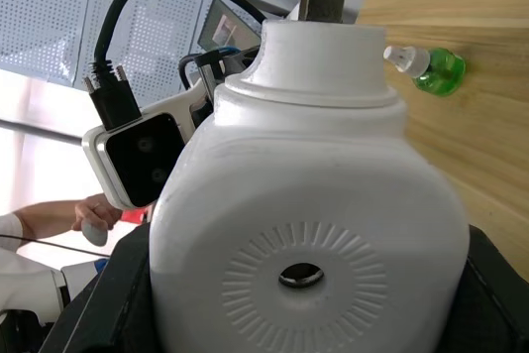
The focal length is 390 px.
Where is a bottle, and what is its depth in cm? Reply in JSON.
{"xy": [436, 70], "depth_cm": 38.7}
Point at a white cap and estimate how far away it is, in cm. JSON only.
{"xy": [411, 60], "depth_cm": 38.4}
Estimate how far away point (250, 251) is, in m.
0.066
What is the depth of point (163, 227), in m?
0.064
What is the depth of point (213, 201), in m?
0.062
